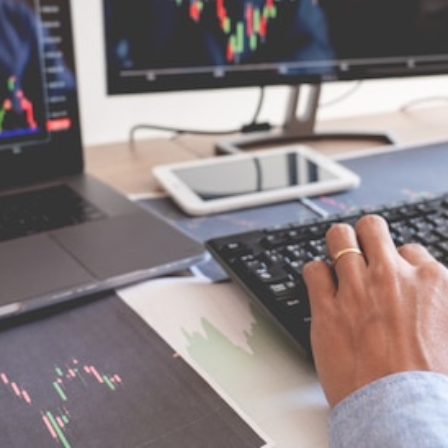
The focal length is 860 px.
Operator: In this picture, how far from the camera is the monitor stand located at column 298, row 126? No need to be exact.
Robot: ~928 millimetres
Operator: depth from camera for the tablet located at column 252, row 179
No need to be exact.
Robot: ~788 millimetres
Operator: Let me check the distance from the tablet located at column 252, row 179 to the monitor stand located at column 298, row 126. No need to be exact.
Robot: ~161 millimetres
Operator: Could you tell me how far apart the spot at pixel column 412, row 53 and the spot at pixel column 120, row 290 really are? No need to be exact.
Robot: ~433 millimetres
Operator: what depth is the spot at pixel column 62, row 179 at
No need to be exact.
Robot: ~768 millimetres
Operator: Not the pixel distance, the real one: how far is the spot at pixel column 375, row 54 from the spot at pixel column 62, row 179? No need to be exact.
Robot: ~333 millimetres
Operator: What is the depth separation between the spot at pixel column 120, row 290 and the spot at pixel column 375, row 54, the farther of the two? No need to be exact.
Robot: ~263 millimetres
